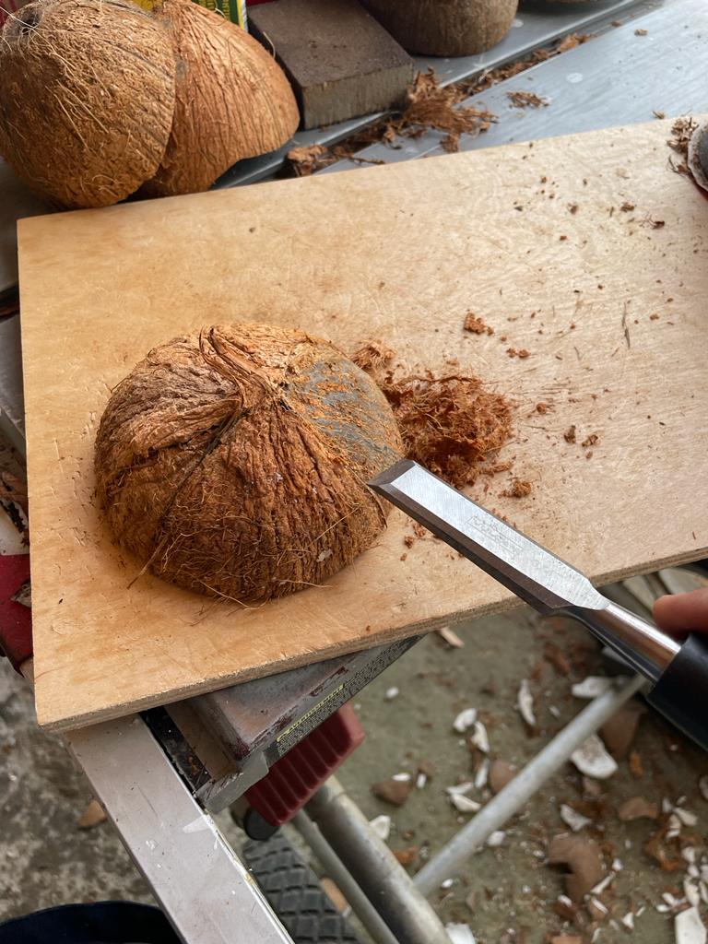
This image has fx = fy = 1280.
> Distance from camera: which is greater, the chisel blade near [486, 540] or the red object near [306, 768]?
red object
